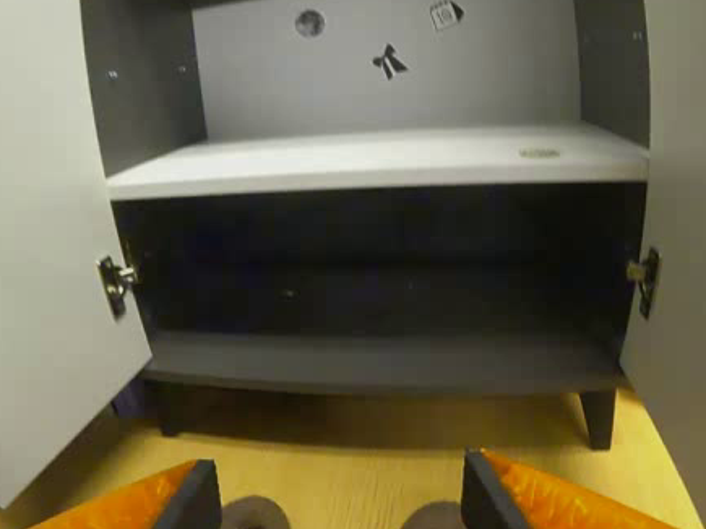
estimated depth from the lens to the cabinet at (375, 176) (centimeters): 38.3
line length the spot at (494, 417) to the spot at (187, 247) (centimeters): 41.6
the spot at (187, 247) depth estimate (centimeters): 59.8
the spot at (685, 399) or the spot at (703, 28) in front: spot at (703, 28)
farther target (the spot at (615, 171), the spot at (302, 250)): spot at (302, 250)
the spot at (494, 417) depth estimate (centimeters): 52.4
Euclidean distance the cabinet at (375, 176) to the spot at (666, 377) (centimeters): 27.6
